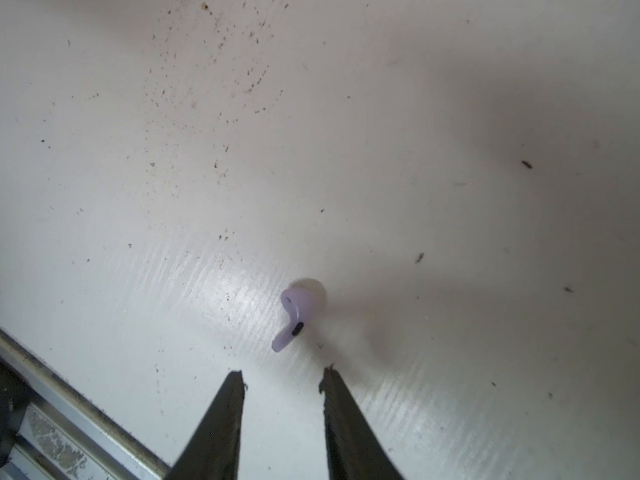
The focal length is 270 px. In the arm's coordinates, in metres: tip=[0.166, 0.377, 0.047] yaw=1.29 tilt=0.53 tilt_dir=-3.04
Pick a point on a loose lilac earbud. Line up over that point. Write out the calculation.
Loose lilac earbud: pixel (294, 313)
Where the gripper would land: (296, 345)
Error right in the picture ≈ 0.001 m
Error up in the picture ≈ 0.018 m
Picture right, in the arm's axes = (cos(yaw), sin(yaw)) = (cos(1.29), sin(1.29)) = (0.277, 0.961)
Picture up, in the arm's axes = (-sin(yaw), cos(yaw)) = (-0.961, 0.277)
Move = error right · picture right + error up · picture up = 0.001 · (0.277, 0.961) + 0.018 · (-0.961, 0.277) = (-0.017, 0.006) m
Goal = tip + move = (0.166, 0.377) + (-0.017, 0.006) = (0.149, 0.383) m
Distance to move = √((-0.017)² + 0.006²) = 0.018 m
Lined up before moving (within 0.02 m)? 0.018 < 0.02, so yes
